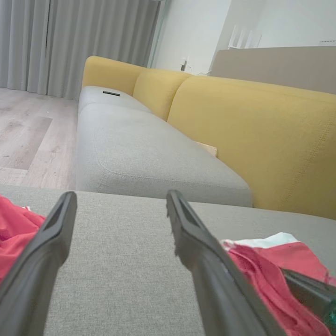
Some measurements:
So how much further back is the spot at pixel x=182, y=172 than the folded garment at x=269, y=265, then?
A. 46 cm
B. 26 cm
Answer: A
From this vantage point, how far off is the grey seat at x=138, y=154?
A. 113 cm
B. 73 cm
Answer: B
Taking the spot at pixel x=188, y=178 as the reference, how far behind it is the spot at pixel x=281, y=72 in depth?
A. 123 cm
B. 536 cm
C. 59 cm
D. 257 cm
Answer: C
Which is nearer in depth, the spot at pixel x=232, y=97 or the spot at pixel x=16, y=100?
A. the spot at pixel x=232, y=97
B. the spot at pixel x=16, y=100
Answer: A
Find the real distance, not the image one, between the folded garment at x=269, y=265 and the grey seat at x=138, y=154.
A. 107 cm
B. 53 cm
C. 153 cm
D. 75 cm
Answer: B
